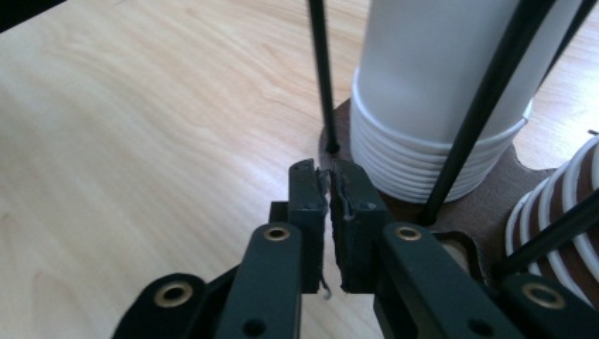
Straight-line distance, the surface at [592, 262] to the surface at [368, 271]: 2.7in.
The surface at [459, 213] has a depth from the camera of 5.9in.
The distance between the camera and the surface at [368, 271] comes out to 3.0in.
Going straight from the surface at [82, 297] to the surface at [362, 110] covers 6.8in.
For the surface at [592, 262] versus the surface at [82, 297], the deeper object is the surface at [82, 297].
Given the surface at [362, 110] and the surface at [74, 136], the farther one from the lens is the surface at [74, 136].
